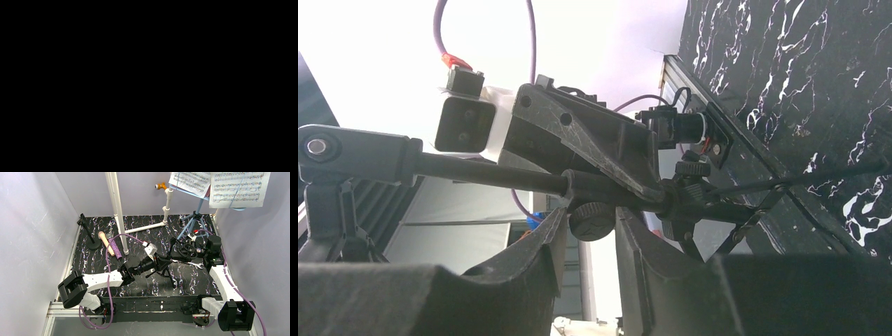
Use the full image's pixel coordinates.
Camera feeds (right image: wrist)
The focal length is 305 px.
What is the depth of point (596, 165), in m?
0.176
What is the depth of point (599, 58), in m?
0.840
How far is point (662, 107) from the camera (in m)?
0.585
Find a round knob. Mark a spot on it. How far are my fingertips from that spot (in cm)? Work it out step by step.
Where the fingertips would meet: at (591, 209), depth ≈ 14.9 cm
Round knob: at (592, 219), depth ≈ 14.3 cm
Forward = object depth − fingertip depth = 14.3 − 14.9 = -0.6 cm
Right of the fingertips ≈ 0.0 cm
Down from the fingertips ≈ 0.4 cm
Straight-line distance = √(forward² + right² + down²) = √((-0.6)² + 0.0² + 0.4²) = 0.7 cm
